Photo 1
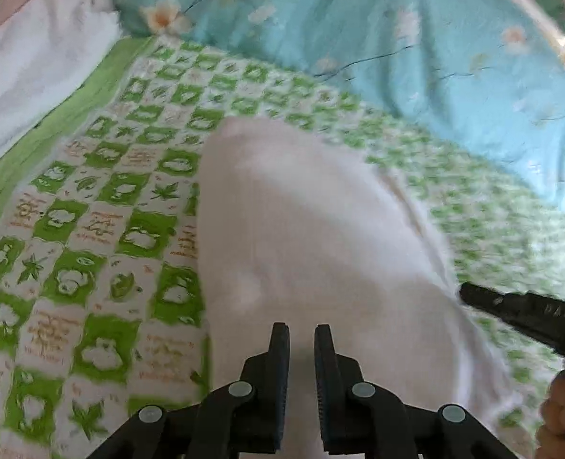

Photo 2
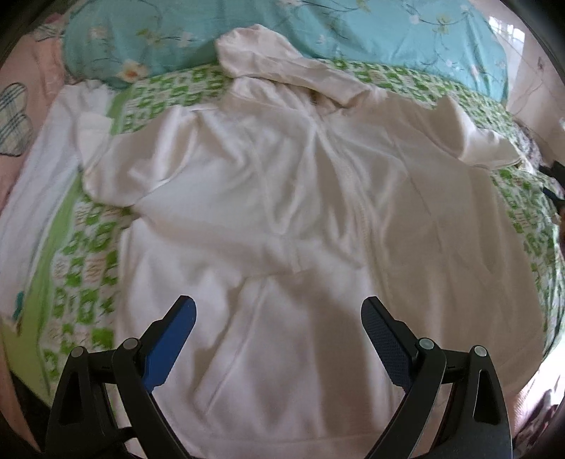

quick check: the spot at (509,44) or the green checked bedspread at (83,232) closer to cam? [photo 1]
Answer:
Of the spot at (509,44) and the green checked bedspread at (83,232), the one in front from the camera's view is the green checked bedspread at (83,232).
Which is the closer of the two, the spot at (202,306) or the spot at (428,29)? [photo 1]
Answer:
Looking at the spot at (202,306) and the spot at (428,29), the camera sits closer to the spot at (202,306).
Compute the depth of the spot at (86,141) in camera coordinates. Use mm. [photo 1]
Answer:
The depth of the spot at (86,141) is 262 mm.
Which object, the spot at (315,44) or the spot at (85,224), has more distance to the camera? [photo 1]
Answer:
Given the spot at (315,44) and the spot at (85,224), the farther one from the lens is the spot at (315,44).
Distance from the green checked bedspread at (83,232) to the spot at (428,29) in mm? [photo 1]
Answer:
The vector from the spot at (428,29) to the green checked bedspread at (83,232) has a length of 576 mm.
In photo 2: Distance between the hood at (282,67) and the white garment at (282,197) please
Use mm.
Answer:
In the real scene, the hood at (282,67) and the white garment at (282,197) are separated by 311 mm, point to point.
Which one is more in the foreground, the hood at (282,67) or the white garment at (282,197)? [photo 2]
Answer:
For the hood at (282,67) versus the white garment at (282,197), closer to the camera is the white garment.
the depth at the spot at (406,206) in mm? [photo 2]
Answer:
The camera depth at the spot at (406,206) is 238 mm.
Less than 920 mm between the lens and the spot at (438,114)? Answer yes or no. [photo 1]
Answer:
Yes.
